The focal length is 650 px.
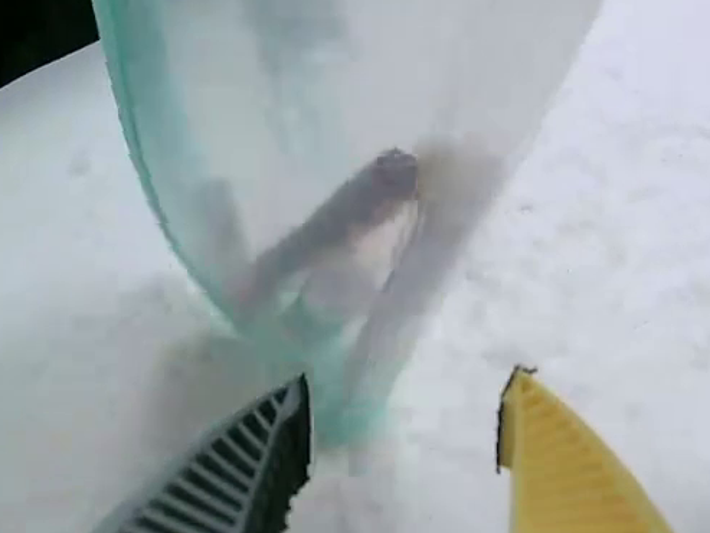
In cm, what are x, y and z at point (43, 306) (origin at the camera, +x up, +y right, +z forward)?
(-1.9, -15.1, 31.6)

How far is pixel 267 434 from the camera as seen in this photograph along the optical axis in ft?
0.368

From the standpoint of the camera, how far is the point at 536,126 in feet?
1.128

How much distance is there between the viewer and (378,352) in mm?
273

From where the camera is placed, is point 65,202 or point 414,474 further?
point 65,202

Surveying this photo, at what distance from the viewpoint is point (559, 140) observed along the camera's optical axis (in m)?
0.335

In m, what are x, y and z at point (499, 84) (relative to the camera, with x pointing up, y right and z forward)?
(0.103, 0.082, 0.370)

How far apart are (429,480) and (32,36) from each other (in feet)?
1.692

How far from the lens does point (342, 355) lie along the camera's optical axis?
27.5 cm

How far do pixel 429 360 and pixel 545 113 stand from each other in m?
0.162

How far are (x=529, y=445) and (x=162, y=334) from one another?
21.9 centimetres

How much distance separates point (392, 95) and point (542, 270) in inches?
5.77

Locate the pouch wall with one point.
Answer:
[320,54]

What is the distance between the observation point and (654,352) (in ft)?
0.841

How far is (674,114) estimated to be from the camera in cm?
33.4

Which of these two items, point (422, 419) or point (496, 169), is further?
point (496, 169)

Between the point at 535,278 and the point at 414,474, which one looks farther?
the point at 535,278

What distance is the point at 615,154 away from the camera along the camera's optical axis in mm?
324
